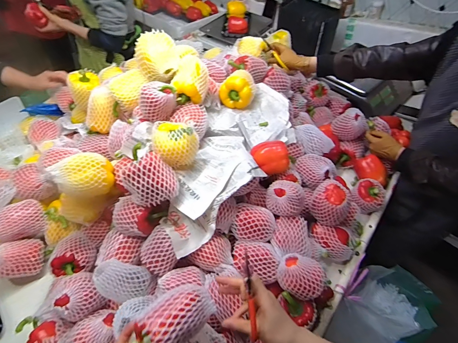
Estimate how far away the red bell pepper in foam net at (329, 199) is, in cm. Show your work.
Edge pixels: (329, 179), (329, 226)
Actual span: about 12.3 cm
Span in the image = 226 - 179 = 47 px
Focal length: about 280 px
Depth = focal length * actual span / span in the image = 280 * 12.3 / 47 = 73.3 cm
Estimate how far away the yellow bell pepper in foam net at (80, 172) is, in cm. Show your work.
Edge pixels: (44, 170), (113, 170)
Actual span: about 15.4 cm
Span in the image = 113 - 44 = 69 px
Depth = focal length * actual span / span in the image = 280 * 15.4 / 69 = 62.5 cm
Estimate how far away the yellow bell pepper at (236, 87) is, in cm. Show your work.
Edge pixels: (237, 69), (237, 109)
Actual span: about 11.7 cm
Span in the image = 109 - 69 = 40 px
Depth = focal length * actual span / span in the image = 280 * 11.7 / 40 = 81.9 cm
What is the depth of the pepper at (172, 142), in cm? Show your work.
Edge pixels: (151, 142), (199, 142)
Actual span: about 11.0 cm
Span in the image = 199 - 151 = 48 px
Depth = focal length * actual span / span in the image = 280 * 11.0 / 48 = 64.2 cm
